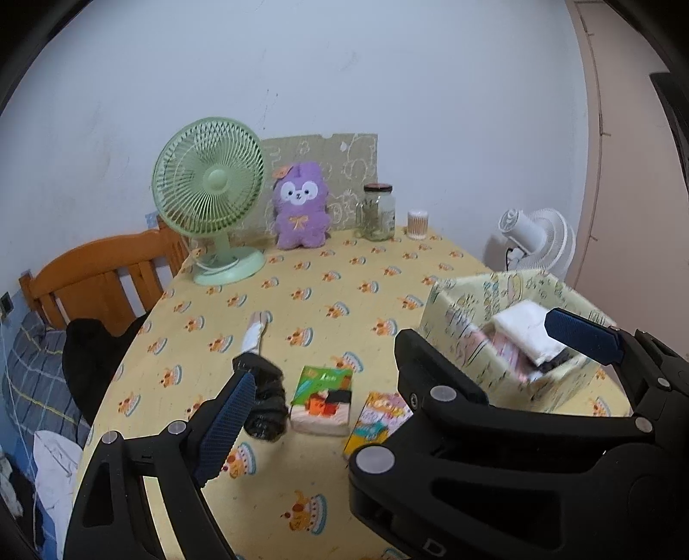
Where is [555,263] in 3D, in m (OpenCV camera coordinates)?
(0.628, -0.115, 0.614)

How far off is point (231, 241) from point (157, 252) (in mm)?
231

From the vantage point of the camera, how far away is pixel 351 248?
62.4 centimetres

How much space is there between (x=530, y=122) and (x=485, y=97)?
0.236m

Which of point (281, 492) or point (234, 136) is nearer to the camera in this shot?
point (281, 492)

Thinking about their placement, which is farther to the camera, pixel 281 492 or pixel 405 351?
pixel 281 492

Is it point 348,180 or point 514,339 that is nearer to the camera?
point 514,339

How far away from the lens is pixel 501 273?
0.927 feet

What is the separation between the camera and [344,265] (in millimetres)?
545

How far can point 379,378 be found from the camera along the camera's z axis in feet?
0.950

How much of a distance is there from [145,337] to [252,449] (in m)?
0.293

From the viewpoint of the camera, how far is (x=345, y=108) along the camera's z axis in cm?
56.7

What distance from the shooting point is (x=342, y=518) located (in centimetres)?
15.8

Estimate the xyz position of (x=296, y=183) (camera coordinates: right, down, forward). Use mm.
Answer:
(-125, -287, 592)

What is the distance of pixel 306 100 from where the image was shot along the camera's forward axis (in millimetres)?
534

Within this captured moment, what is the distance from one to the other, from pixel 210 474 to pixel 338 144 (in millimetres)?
729

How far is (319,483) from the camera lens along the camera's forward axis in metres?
0.187

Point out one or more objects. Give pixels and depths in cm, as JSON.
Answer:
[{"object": "pale sock", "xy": [254, 332], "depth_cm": 32.7}, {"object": "black sock", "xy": [265, 399], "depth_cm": 23.3}, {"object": "yellow printed fabric basket", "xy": [448, 302], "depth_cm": 23.7}, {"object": "purple plush", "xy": [302, 211], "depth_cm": 59.3}, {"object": "green desk fan", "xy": [211, 203], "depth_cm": 38.0}, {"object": "folded white cloth", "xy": [523, 330], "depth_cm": 24.5}]
